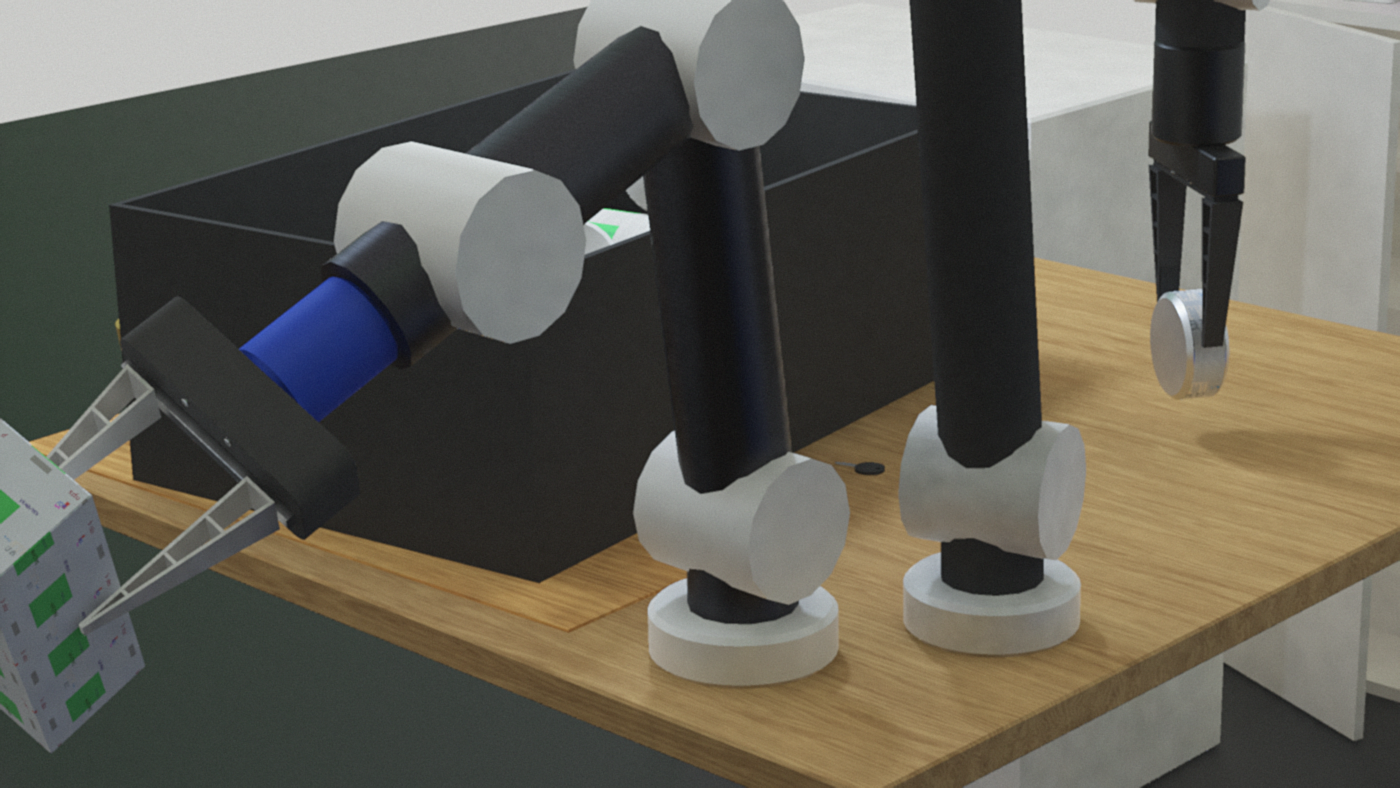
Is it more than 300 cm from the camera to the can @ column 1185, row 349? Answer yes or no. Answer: no
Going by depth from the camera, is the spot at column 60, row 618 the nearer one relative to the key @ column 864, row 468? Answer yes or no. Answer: yes
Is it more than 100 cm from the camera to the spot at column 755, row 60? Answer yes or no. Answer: yes
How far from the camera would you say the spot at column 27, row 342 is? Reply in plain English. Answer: The range from the camera to the spot at column 27, row 342 is 532 cm.
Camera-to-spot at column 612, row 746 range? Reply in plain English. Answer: The distance between the lens and the spot at column 612, row 746 is 360 cm.
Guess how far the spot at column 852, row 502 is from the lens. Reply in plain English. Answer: The spot at column 852, row 502 is at a depth of 214 cm.
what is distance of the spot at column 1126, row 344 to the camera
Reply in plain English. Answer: The estimated depth of the spot at column 1126, row 344 from the camera is 251 cm.
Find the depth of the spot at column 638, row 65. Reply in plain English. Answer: In camera coordinates, the spot at column 638, row 65 has a depth of 166 cm.
